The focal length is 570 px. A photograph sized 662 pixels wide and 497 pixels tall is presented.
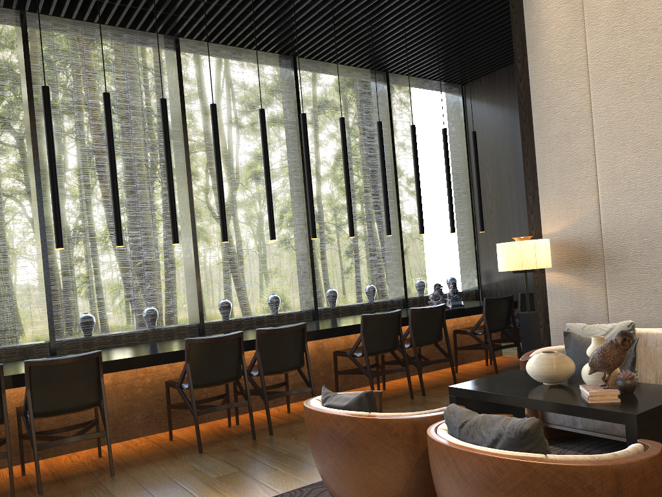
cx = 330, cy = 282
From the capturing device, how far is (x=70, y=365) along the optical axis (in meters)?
3.69

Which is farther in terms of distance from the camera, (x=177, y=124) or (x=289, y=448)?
(x=177, y=124)

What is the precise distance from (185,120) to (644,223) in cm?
466

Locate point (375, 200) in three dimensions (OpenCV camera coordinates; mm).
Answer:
(614, -1121, 7818)

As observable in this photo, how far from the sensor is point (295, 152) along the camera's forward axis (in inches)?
284

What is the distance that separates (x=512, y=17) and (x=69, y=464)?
4.71 meters

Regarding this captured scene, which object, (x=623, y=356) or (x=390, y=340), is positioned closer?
(x=623, y=356)

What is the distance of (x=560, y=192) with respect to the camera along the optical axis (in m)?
4.25

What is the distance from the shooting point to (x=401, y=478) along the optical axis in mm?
2371

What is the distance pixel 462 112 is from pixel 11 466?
7.61 metres

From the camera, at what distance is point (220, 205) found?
205 inches

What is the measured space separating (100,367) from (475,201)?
21.2 feet

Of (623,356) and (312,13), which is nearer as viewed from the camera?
(623,356)

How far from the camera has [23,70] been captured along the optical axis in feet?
18.0

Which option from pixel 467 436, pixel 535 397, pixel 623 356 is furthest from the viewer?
pixel 535 397

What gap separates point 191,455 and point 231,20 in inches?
173

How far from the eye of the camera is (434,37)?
685 cm

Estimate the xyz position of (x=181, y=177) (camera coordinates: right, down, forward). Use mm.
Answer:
(-1664, -1169, 6391)

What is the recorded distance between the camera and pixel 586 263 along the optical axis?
4114 mm

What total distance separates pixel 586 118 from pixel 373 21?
3152mm

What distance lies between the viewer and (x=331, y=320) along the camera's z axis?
21.0 feet

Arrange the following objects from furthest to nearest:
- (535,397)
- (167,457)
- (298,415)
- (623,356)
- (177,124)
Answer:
1. (177,124)
2. (298,415)
3. (167,457)
4. (535,397)
5. (623,356)

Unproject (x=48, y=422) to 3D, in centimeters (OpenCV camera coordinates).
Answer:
(-214, 106, 433)
